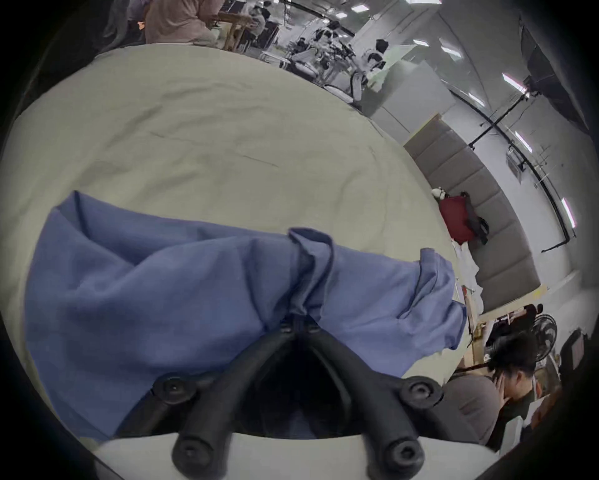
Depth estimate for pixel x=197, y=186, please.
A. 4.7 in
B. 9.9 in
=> A
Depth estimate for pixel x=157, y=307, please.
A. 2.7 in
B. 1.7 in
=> A
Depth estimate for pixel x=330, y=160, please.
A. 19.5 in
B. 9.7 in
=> B
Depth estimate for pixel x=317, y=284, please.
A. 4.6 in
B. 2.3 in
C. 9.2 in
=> A
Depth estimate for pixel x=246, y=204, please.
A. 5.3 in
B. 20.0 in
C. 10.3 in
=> A
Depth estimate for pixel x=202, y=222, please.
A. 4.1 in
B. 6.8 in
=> A
